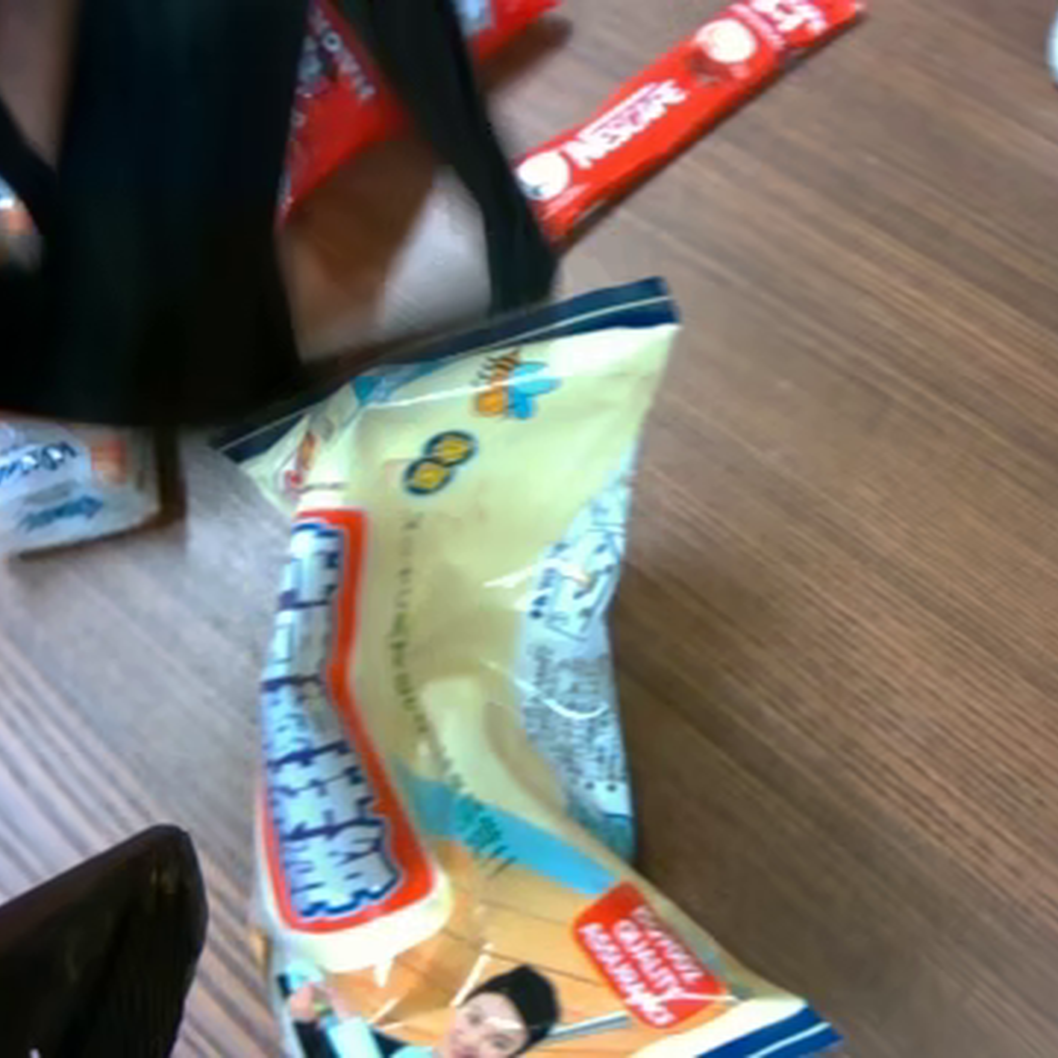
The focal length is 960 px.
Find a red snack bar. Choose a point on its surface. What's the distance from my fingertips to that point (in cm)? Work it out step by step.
Where the fingertips would meet: pixel (655, 877), depth ≈ 9.5 cm
Red snack bar: pixel (721, 63), depth ≈ 33.0 cm
Ahead = object depth - fingertip depth = 33.0 - 9.5 = 23.5 cm
Right of the fingertips ≈ 2.2 cm
Down from the fingertips ≈ -19.6 cm
Straight-line distance = √(ahead² + right² + down²) = √(23.5² + 2.2² + (-19.6)²) = 30.7 cm
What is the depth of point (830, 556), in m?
0.281
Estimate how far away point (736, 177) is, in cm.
32.6
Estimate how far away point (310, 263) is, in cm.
32.0
